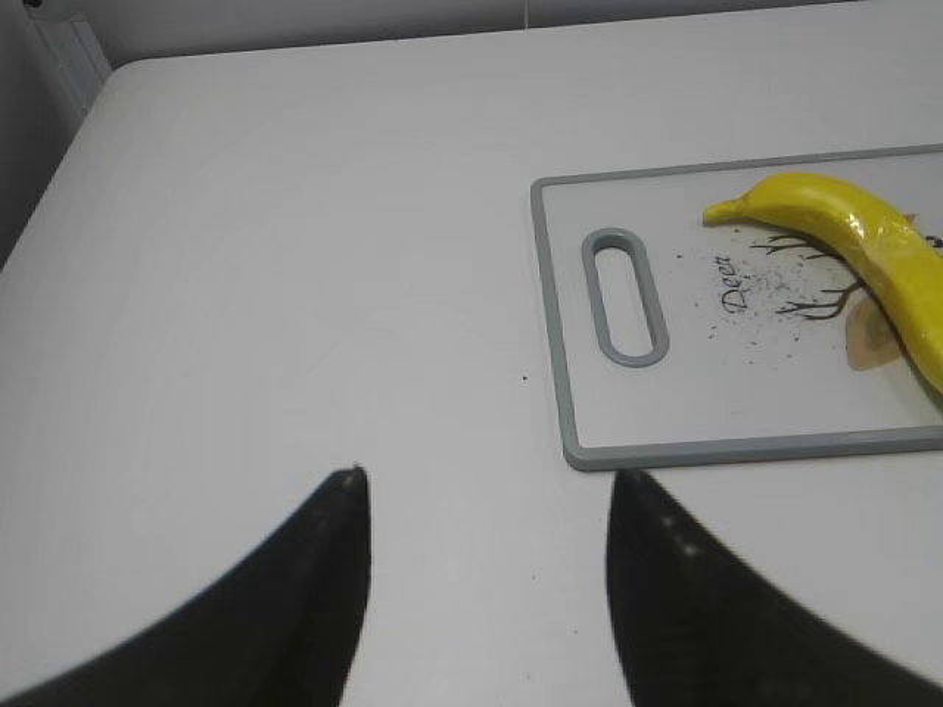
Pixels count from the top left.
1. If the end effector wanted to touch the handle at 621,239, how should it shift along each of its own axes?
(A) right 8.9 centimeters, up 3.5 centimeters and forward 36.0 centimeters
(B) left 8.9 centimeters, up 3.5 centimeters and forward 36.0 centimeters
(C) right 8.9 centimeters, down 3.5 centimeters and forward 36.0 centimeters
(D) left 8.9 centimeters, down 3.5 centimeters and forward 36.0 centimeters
(C)
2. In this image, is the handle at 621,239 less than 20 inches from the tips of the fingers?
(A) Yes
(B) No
(A)
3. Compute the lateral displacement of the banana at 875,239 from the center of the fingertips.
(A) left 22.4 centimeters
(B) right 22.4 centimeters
(B)
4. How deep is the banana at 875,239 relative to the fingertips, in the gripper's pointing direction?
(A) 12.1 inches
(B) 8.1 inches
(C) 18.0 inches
(A)
